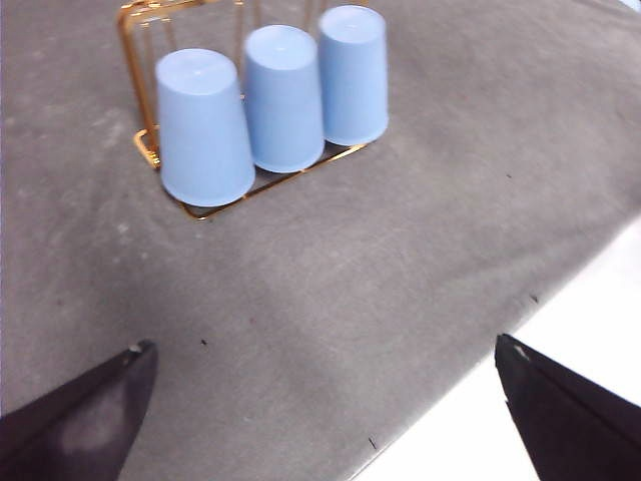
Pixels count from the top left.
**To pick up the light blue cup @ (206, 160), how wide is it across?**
2.6 in

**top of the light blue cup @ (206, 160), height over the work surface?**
6.0 in

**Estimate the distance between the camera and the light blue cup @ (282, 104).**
15.0 in

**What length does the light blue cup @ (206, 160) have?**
5.0 in

